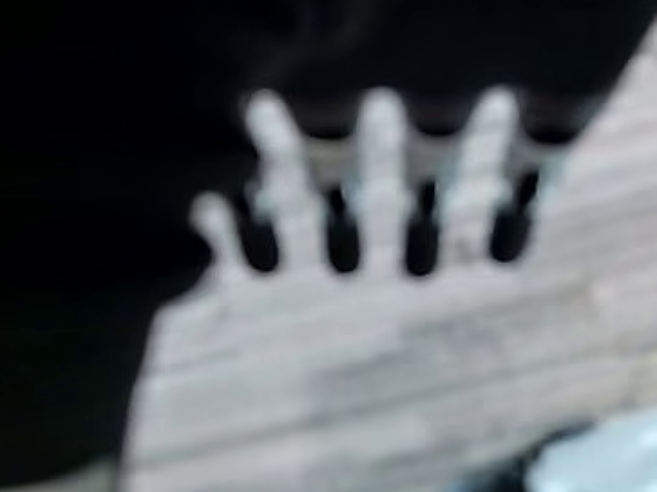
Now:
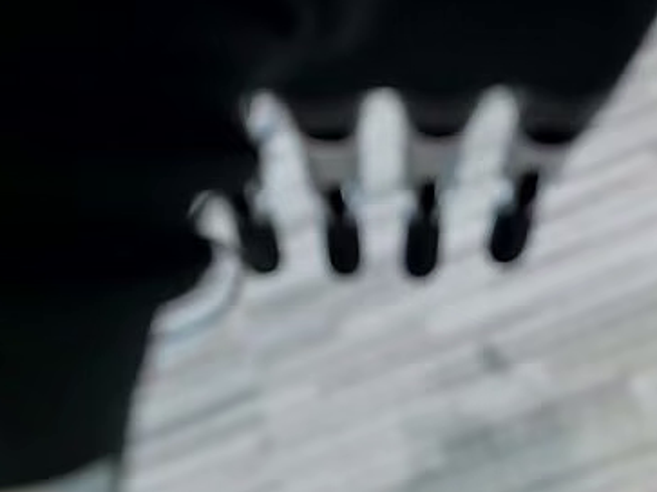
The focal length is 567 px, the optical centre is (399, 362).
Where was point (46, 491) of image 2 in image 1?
on the gripper
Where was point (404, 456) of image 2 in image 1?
[363, 337]
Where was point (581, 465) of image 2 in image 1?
[534, 362]
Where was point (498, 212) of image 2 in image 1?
on the gripper
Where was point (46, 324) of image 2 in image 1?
on the gripper
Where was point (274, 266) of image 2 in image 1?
on the gripper
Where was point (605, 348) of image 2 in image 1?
[574, 252]
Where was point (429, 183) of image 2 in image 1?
on the gripper
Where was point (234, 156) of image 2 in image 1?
on the gripper
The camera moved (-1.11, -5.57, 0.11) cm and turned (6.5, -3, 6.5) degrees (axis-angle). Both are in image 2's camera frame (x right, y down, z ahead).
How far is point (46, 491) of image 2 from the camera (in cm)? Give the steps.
Same point in image 1: it moves with the camera, so can't triangulate
Depth by eye ≈ 8.5 cm
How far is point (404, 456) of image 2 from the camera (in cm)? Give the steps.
Same point in image 1: (363, 337)
Lens distortion: small
With the camera's turn undone = (363, 337) rotated by (-6.5, 3, -6.5) degrees = (394, 404)
Shift in y = 404 - 456 = -52 px
Pixels from centre = 404 - 362 = 42 px
Depth = (focal length × move down - pixels from centre × move ahead) / shift = (567 × (-5.57) - 42 × 0.11) / (-52) = (-3158.19 - 4.62) / (-52) = -3162.81 / (-52) = 60.8 cm
